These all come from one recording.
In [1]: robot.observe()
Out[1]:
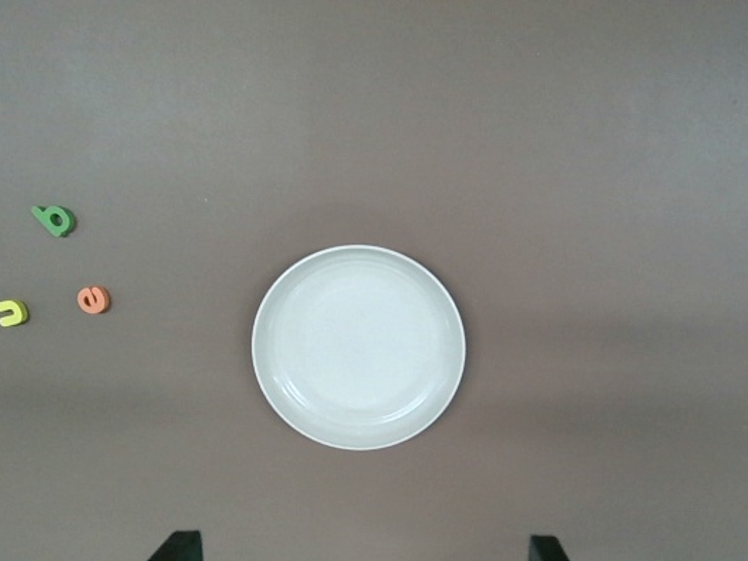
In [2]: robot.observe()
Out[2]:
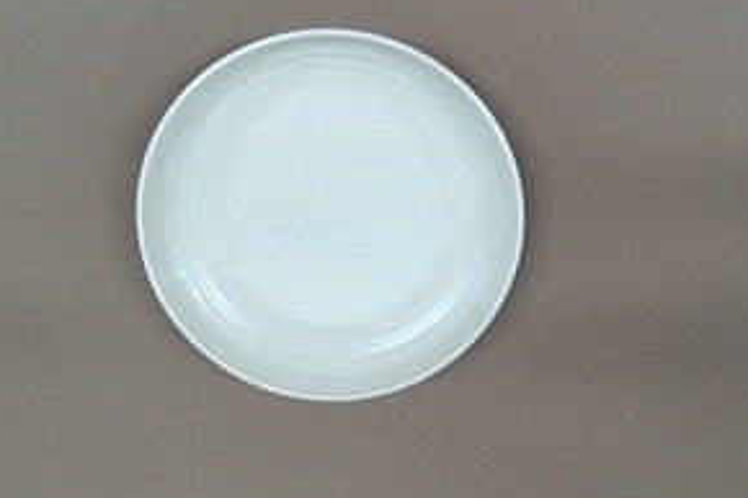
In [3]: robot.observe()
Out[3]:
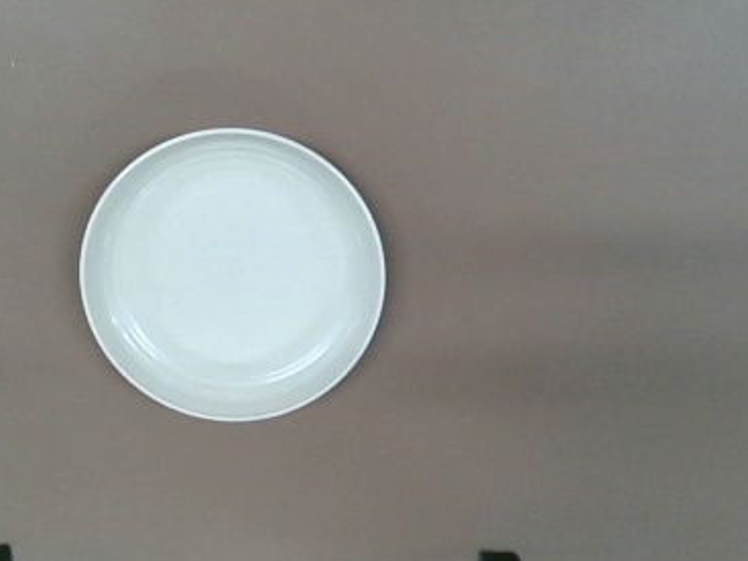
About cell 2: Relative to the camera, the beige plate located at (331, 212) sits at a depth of 21.0 inches.
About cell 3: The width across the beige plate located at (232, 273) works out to 7.8 inches.
